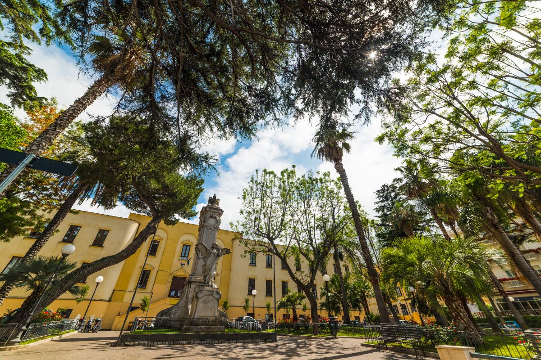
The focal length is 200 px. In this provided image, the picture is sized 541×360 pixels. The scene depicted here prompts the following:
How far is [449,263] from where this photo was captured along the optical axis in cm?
778

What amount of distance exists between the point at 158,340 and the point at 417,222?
67.3 ft

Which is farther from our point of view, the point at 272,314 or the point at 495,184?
the point at 272,314

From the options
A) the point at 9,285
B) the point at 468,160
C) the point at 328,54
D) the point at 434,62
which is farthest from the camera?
the point at 9,285

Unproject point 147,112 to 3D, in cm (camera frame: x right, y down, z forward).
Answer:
(-356, -196, 581)

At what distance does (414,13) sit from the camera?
4.44 m

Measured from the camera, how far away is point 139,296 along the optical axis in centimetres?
2044

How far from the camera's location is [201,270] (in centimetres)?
1165

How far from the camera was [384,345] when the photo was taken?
31.6 ft

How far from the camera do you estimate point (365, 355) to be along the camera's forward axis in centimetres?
802

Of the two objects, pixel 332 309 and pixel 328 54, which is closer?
pixel 328 54

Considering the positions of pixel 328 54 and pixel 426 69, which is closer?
pixel 328 54

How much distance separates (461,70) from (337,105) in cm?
503

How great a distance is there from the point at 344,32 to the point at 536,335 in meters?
9.10

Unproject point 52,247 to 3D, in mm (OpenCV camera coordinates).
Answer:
(-20518, 6331, 18938)

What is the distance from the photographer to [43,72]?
1178 centimetres

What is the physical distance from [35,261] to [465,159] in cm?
1877

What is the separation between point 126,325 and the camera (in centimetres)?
1948

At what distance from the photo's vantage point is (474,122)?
623 centimetres

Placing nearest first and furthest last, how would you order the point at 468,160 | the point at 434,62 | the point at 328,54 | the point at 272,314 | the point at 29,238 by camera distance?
the point at 328,54 < the point at 434,62 < the point at 468,160 < the point at 29,238 < the point at 272,314

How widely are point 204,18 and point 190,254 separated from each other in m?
24.8

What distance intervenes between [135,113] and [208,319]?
9775 mm

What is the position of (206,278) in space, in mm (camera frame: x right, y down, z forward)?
(-3493, 5419, 11039)
